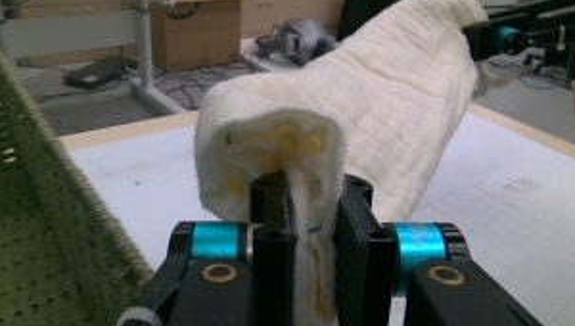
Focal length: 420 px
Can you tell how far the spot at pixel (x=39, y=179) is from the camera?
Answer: Somewhere near 292 millimeters.
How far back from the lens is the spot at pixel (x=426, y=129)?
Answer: It's roughly 196 millimeters from the lens.
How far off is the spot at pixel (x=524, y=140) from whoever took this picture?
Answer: It's roughly 602 millimeters from the lens.
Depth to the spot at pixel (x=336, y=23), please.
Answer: Around 3521 millimeters.
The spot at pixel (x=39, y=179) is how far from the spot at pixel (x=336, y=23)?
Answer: Estimated: 3476 millimeters.
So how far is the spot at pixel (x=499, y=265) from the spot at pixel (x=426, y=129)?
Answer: The distance is about 233 millimeters.
